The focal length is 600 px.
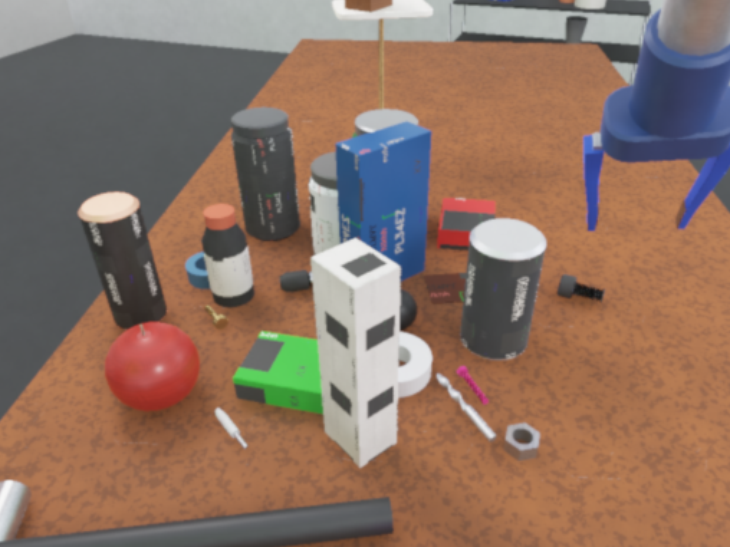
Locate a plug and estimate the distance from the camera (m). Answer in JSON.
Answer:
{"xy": [296, 280], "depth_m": 0.654}

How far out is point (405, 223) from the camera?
2.100 ft

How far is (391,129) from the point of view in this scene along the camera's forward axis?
606mm

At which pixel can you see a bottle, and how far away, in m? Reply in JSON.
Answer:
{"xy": [226, 257], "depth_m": 0.611}

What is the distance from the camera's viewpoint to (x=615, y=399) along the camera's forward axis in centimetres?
52.6

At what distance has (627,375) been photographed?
55.1cm

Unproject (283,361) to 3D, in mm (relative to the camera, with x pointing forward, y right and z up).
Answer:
(536, -73, -79)

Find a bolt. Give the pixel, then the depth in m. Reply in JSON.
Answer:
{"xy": [576, 289], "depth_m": 0.637}

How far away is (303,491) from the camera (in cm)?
45.4

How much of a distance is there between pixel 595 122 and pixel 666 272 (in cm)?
48.0

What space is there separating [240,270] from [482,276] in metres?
0.254

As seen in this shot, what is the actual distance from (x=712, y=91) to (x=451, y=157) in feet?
2.016

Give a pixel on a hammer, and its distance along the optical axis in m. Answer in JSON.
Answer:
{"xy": [128, 544], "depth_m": 0.396}

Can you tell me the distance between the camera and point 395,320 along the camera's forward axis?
0.414 meters

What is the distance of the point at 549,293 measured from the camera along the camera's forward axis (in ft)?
2.158

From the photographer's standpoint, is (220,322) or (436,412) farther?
(220,322)

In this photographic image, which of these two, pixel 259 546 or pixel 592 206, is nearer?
pixel 259 546

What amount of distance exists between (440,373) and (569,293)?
0.183 metres

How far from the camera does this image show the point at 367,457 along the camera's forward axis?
1.542 feet

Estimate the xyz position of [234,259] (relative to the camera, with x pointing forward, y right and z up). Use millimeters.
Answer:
(616, -133, 15)
